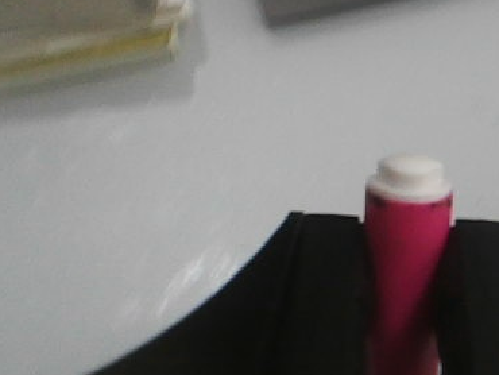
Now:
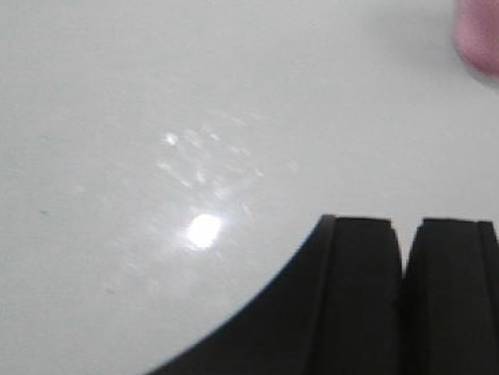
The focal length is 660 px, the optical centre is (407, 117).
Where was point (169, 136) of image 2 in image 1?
out of view
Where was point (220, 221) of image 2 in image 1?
out of view
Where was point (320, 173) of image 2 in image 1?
out of view
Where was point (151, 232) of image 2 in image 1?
out of view
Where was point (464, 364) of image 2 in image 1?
on the gripper
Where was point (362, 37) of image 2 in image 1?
hidden
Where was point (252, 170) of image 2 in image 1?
out of view
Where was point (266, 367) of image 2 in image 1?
on the gripper
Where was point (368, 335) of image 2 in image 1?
on the gripper
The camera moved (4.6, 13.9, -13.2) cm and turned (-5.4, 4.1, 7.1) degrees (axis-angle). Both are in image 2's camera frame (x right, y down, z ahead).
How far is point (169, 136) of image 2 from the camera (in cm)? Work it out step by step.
In image 1: out of view, so can't triangulate
Depth ~ 42.7 cm
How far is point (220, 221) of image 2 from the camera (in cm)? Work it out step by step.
In image 1: out of view, so can't triangulate
Depth ~ 39.0 cm
